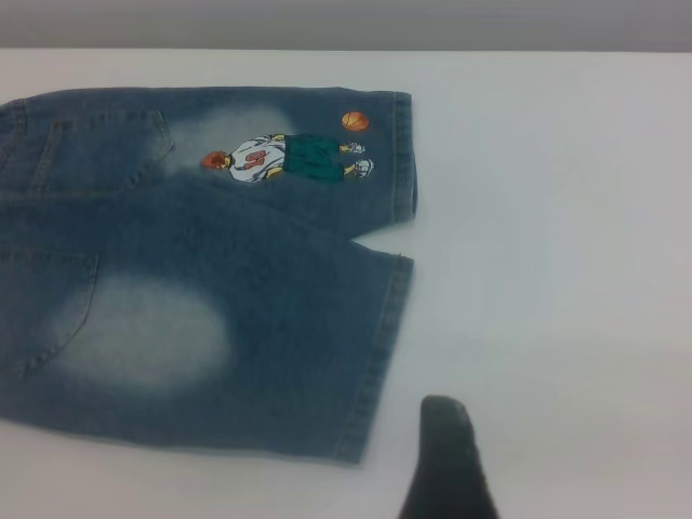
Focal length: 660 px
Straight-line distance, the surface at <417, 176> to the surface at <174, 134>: twenty-six centimetres.
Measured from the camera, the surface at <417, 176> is sixty-one centimetres away.
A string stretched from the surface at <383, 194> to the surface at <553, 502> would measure twenty-nine centimetres.
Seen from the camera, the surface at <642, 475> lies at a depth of forty-two centimetres.
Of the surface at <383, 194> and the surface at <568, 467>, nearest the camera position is the surface at <568, 467>.
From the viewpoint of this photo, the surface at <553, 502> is forty-two centimetres away.
